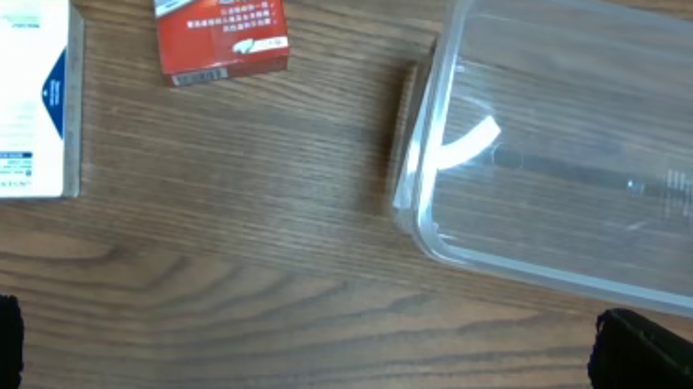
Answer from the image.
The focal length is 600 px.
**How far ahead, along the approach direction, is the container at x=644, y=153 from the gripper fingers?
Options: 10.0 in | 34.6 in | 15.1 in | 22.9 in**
10.0 in

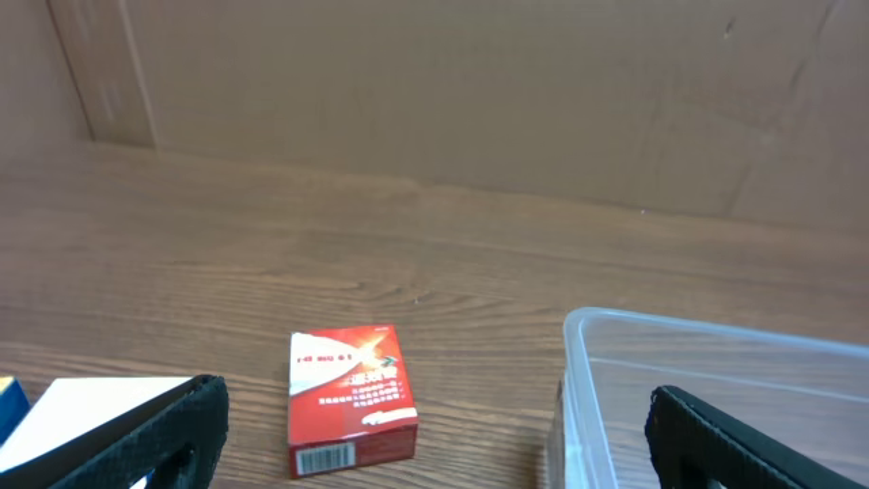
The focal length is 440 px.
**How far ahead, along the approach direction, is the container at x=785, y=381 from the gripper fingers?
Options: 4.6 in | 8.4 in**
4.6 in

